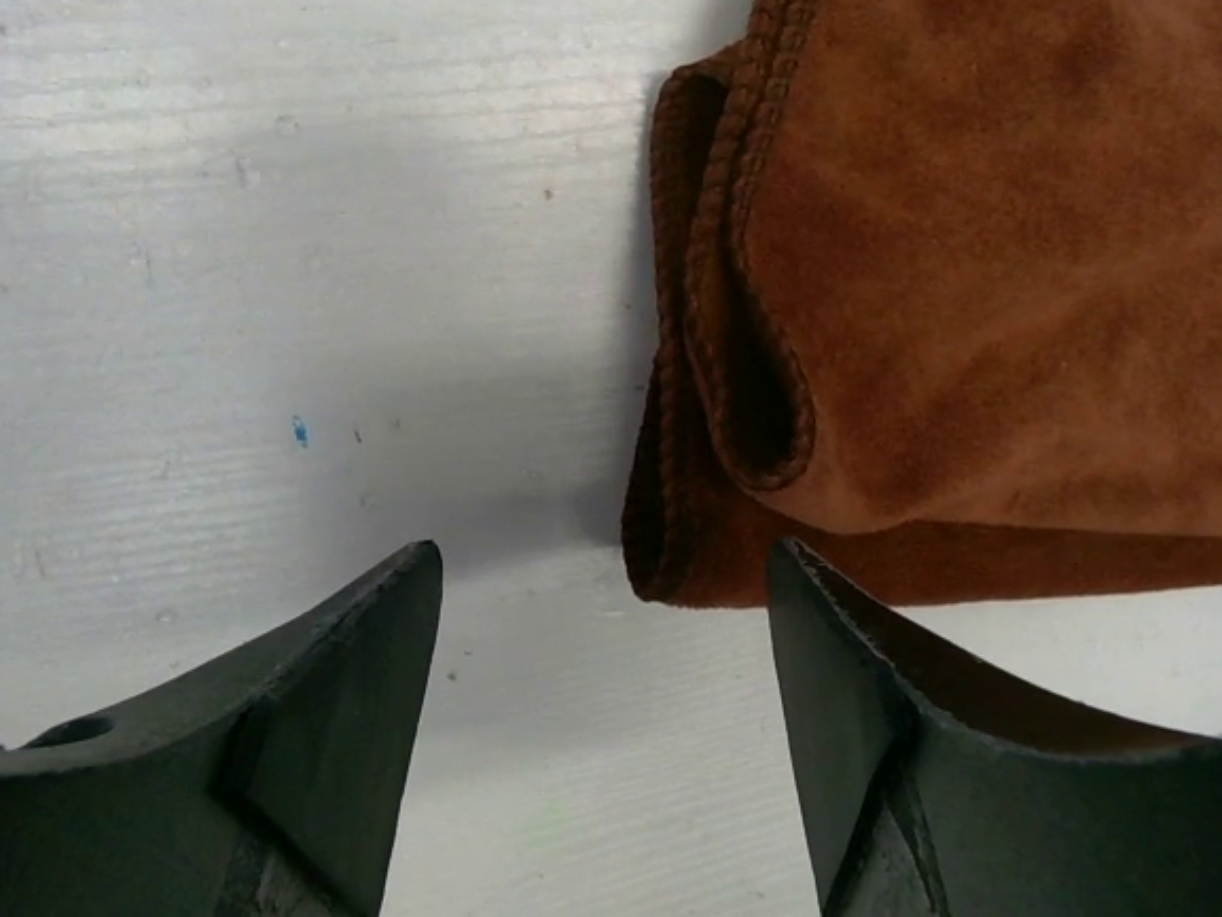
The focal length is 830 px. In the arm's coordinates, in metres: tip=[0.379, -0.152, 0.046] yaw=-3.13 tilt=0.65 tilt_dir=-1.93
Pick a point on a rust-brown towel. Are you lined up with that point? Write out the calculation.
Rust-brown towel: pixel (983, 206)
Going straight down, the gripper lands at: (570, 492)
Offset right in the picture ≈ 0.086 m
Offset up in the picture ≈ 0.061 m
Picture right, in the arm's axes = (cos(yaw), sin(yaw)) = (cos(-3.13), sin(-3.13)) = (-1.000, -0.012)
Picture up, in the arm's axes = (-sin(yaw), cos(yaw)) = (0.012, -1.000)
Move = offset right × picture right + offset up × picture up = 0.086 × (-1.000, -0.012) + 0.061 × (0.012, -1.000) = (-0.085, -0.062) m
Target = tip + move = (0.379, -0.152) + (-0.085, -0.062) = (0.294, -0.214) m
Distance to move = √((-0.085)² + (-0.062)²) = 0.105 m
Lined up (within 0.02 m)? 0.105 ≥ 0.02, so no
